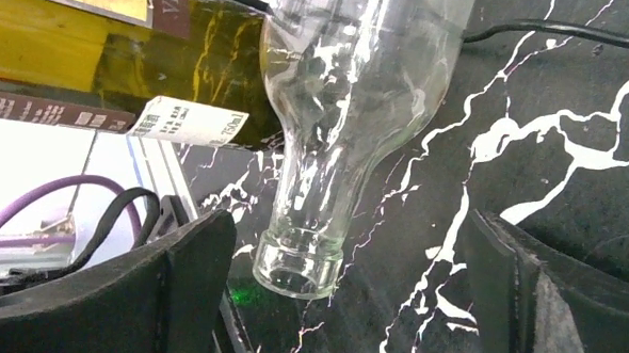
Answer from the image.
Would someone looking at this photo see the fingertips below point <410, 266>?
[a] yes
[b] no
[b]
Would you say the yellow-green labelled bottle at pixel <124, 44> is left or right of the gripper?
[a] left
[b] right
[a]
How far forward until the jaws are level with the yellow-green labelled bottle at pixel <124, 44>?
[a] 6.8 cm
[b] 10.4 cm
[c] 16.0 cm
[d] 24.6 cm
[a]
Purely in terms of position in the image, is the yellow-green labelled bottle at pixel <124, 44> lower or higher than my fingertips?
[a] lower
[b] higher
[b]
